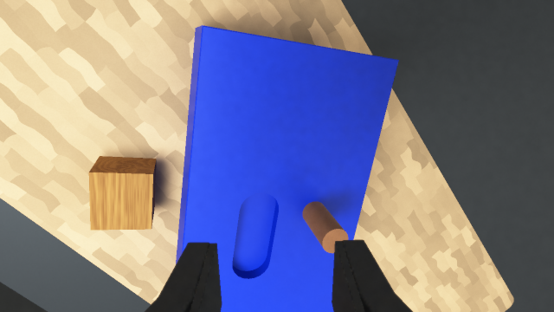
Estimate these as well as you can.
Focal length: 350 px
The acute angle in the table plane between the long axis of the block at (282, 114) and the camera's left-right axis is 81 deg.
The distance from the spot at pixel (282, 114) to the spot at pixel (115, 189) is 117 millimetres.
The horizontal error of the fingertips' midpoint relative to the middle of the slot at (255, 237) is 38 millimetres.
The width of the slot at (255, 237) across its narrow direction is 22 millimetres.
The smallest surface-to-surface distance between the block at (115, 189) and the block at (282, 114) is 18 millimetres.
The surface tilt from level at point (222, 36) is 0 deg.
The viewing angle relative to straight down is 24 deg.
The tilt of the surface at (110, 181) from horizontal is 0 deg.
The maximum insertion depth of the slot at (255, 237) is 7 millimetres.
